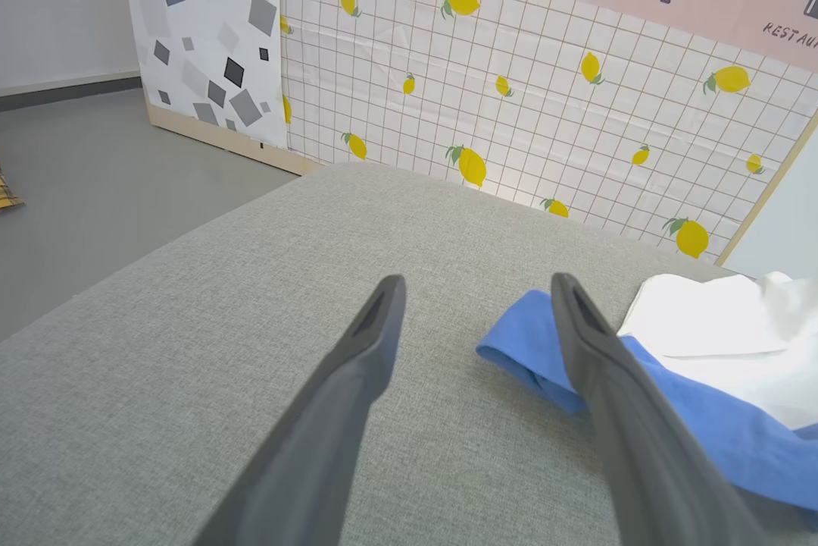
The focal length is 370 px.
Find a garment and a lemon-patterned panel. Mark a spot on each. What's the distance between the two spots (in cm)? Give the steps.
Garment: at (737, 356), depth ≈ 27.9 cm
Lemon-patterned panel: at (510, 113), depth ≈ 88.3 cm
Difference across the image ≈ 43.8 cm
Depth difference = 88.3 - 27.9 = 60.4 cm
Straight-line distance = √(difference across the image² + depth difference²) = √(43.8² + 60.4²) = 74.6 cm
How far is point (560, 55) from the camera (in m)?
0.80
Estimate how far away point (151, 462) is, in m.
0.16
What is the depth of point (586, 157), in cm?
88.6
